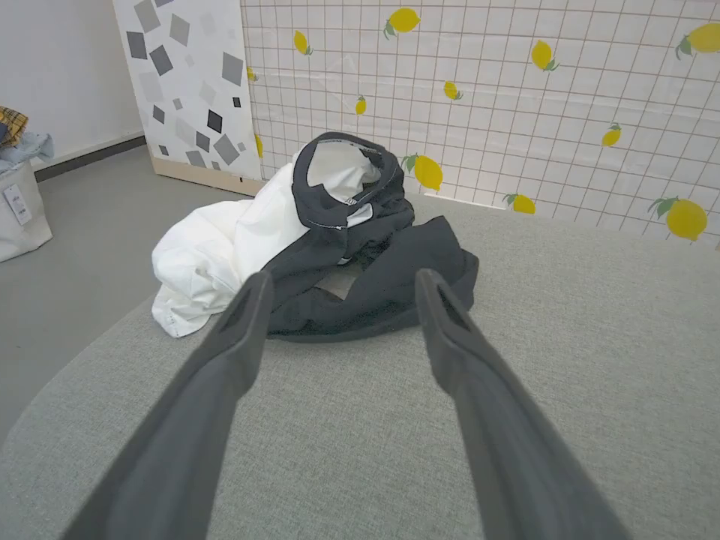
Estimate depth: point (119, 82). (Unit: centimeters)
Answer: 159.3
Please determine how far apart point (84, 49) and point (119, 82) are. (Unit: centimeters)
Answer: 19.7
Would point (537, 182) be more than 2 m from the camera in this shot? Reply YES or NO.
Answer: NO
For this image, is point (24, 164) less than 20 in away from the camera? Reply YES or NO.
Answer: NO
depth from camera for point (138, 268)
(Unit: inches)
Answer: 38.9
